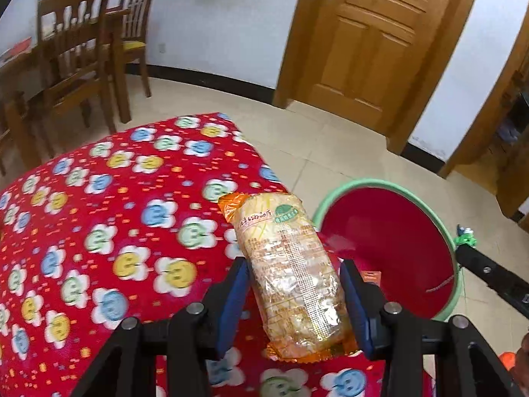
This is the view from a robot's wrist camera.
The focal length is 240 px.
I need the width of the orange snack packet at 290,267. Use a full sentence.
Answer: The span of the orange snack packet at 290,267 from edge to edge is 1.6 inches.
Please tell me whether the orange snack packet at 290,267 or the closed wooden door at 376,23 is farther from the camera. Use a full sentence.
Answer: When the orange snack packet at 290,267 and the closed wooden door at 376,23 are compared by camera distance, the farther is the closed wooden door.
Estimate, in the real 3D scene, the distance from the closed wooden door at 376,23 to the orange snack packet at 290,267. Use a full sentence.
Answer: The distance of the closed wooden door at 376,23 from the orange snack packet at 290,267 is about 66.4 inches.
